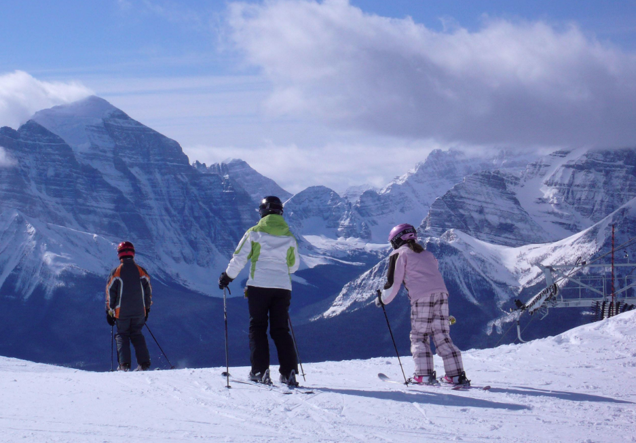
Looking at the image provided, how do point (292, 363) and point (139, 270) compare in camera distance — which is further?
point (139, 270)

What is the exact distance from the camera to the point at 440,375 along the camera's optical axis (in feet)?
39.8

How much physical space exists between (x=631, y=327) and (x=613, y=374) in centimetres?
459

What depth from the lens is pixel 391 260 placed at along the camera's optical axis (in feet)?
35.9

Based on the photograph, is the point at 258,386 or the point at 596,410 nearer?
the point at 596,410

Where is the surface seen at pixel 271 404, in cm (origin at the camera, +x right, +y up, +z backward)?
(-60, -233, -866)

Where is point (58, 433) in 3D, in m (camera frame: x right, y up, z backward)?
(-2.72, -2.21, -7.12)

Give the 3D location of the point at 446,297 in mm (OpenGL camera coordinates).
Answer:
(2012, -1187, -10664)

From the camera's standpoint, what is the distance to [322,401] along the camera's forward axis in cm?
892

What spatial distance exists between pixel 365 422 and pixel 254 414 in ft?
4.43

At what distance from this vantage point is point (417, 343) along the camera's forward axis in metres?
10.7

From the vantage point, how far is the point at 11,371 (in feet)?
43.5

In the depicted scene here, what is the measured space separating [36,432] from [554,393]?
22.6 ft

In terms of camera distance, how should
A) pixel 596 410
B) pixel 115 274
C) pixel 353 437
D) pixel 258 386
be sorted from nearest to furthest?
pixel 353 437, pixel 596 410, pixel 258 386, pixel 115 274

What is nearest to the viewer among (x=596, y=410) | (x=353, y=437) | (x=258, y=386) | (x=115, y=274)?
(x=353, y=437)

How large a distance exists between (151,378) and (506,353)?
25.6ft

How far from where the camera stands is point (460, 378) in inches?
405

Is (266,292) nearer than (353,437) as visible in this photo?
No

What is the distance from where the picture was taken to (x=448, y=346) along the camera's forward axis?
1045 centimetres

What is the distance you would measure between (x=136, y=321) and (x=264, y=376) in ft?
18.1

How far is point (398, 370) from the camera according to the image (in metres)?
12.9

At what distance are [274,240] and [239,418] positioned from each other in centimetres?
331

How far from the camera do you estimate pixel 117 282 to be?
14688 millimetres
